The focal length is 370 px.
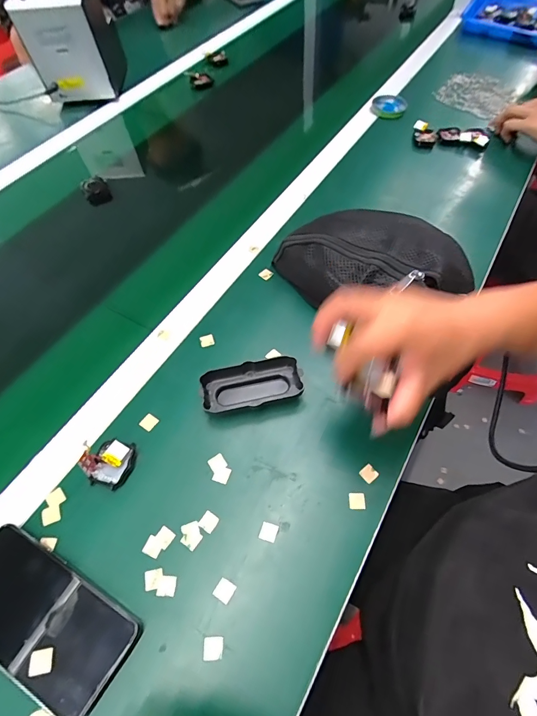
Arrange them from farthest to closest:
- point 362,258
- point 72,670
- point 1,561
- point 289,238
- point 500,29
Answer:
1. point 500,29
2. point 289,238
3. point 362,258
4. point 1,561
5. point 72,670

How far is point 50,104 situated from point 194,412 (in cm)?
76.0

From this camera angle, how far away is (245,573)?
1.083ft

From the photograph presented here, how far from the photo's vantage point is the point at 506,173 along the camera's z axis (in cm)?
62.9

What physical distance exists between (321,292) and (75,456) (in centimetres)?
32.9

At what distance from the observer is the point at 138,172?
909 millimetres

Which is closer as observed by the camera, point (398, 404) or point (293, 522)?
point (398, 404)

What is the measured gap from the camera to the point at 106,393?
1.424 feet

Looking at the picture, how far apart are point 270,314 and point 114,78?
635 mm

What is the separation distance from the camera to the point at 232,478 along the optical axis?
0.377 metres

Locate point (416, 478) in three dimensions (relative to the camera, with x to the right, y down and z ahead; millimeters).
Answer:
(477, 390, 1122)

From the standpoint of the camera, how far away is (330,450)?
387 millimetres

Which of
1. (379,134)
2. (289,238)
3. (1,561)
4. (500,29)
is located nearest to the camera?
(1,561)

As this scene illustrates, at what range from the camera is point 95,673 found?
0.963 ft

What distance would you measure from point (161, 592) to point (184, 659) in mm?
56

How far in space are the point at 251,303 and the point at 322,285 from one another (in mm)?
102

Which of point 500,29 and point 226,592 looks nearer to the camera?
point 226,592

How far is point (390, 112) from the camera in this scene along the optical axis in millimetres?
727

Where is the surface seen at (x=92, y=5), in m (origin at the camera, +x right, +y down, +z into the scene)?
(-0.307, -0.622, 0.715)

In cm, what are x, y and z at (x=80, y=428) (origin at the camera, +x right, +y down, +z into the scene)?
(-20.2, 7.9, 41.3)

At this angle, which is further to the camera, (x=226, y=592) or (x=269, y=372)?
(x=269, y=372)

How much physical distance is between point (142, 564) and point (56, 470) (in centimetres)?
13.8

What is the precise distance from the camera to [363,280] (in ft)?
1.363
